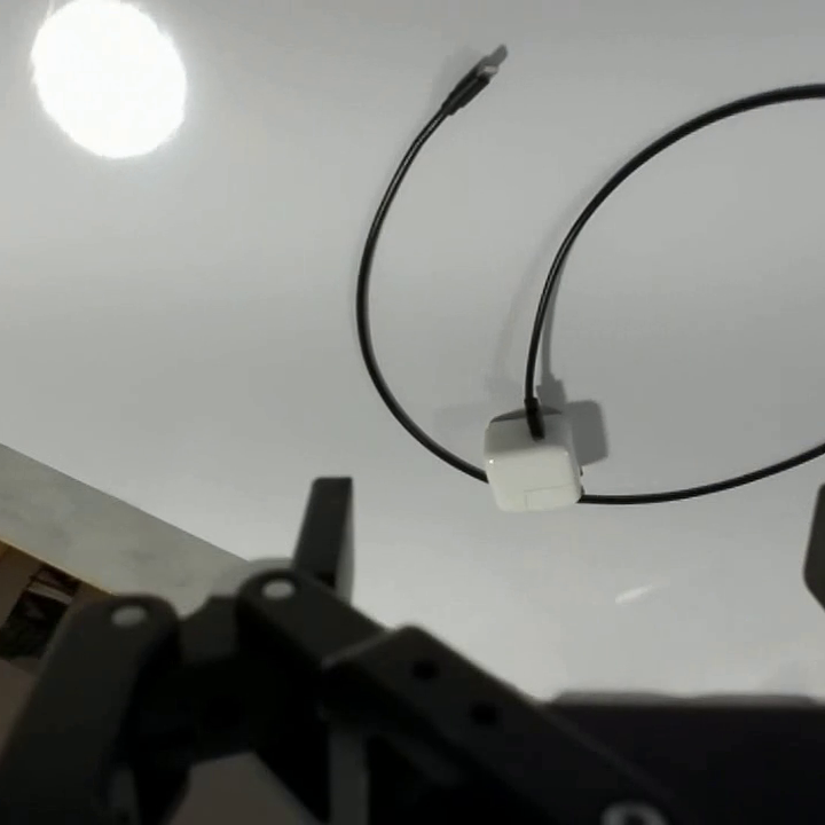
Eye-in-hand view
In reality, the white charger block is 46mm wide.
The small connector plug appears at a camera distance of 321mm.
